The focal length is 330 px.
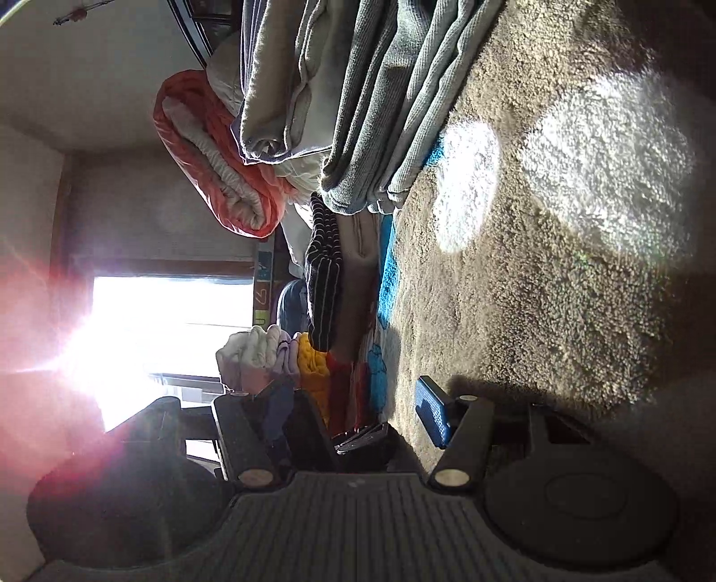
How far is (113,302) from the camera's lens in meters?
1.89

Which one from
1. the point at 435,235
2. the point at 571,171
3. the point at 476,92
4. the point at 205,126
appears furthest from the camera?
the point at 205,126

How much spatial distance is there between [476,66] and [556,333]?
0.426 ft

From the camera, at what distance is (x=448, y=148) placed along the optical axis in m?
0.17

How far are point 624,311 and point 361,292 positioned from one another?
35.8 centimetres

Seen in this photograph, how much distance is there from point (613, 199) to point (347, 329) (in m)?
0.42

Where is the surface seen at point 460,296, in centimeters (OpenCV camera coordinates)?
(5.1, -0.3, 15.4)

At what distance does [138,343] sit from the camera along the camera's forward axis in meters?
1.93

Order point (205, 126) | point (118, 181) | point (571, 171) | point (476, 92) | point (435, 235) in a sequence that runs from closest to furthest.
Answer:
point (571, 171), point (476, 92), point (435, 235), point (205, 126), point (118, 181)

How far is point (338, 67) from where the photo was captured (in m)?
0.20

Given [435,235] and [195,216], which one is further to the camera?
[195,216]

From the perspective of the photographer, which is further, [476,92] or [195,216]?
[195,216]

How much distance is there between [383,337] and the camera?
31.3cm

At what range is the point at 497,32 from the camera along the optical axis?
0.334 feet

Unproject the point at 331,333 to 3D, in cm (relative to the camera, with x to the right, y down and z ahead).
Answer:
(-3.3, 4.7, 49.6)

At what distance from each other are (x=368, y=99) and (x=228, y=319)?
6.461 feet

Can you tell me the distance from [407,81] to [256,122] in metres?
0.16

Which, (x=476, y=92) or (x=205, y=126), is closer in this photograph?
(x=476, y=92)

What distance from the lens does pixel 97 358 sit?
6.191ft

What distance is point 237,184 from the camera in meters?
0.86

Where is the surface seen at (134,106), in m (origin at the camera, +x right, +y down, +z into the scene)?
(-1.107, -0.989, 1.194)

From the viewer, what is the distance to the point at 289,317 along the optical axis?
1490 millimetres

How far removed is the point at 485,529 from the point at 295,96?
11.18 inches
